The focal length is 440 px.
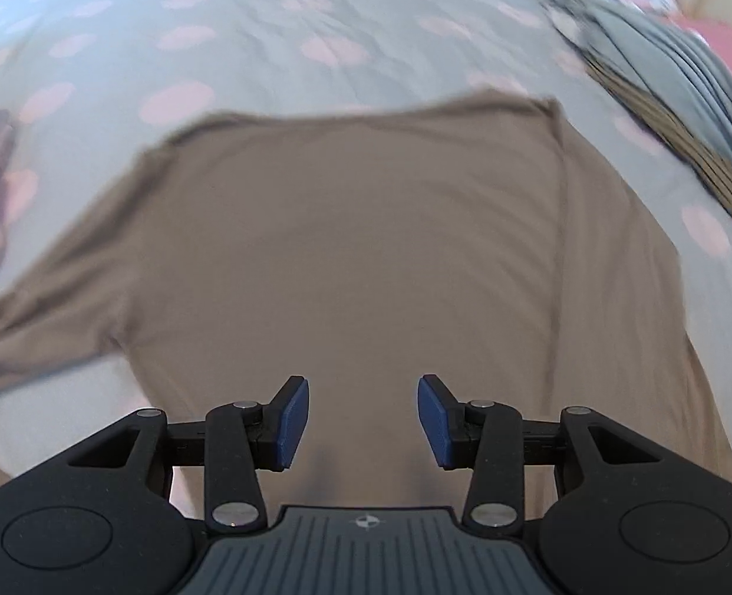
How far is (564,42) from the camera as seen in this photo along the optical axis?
1.735 feet

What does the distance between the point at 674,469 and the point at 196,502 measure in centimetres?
21.6

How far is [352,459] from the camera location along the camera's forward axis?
223mm

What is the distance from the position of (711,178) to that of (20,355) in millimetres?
660

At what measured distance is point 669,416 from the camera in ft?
0.79

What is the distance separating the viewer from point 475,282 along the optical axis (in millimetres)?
285

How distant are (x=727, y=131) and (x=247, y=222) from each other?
566mm

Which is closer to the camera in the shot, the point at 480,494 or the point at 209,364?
the point at 480,494

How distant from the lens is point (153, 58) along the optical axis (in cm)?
40.3

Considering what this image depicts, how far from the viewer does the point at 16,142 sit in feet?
1.06

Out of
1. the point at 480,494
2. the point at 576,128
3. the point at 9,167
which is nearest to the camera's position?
the point at 480,494

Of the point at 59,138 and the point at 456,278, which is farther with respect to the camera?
the point at 59,138

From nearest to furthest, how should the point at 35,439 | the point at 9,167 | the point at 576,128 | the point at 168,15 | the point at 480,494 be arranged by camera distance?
the point at 480,494 < the point at 35,439 < the point at 9,167 < the point at 576,128 < the point at 168,15

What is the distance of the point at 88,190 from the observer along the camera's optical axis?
29.8cm

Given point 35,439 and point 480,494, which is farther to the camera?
point 35,439

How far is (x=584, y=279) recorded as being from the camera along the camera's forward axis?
0.29 metres

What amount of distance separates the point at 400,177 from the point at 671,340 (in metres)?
0.25

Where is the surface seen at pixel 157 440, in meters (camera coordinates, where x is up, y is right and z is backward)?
(-0.030, -0.043, -0.079)

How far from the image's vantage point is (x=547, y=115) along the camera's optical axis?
39.7 cm

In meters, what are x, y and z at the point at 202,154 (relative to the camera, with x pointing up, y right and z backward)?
(0.110, -0.127, -0.312)

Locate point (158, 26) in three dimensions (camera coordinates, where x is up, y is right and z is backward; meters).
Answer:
(0.351, -0.273, -0.447)

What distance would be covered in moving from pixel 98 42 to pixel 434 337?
1.832 feet
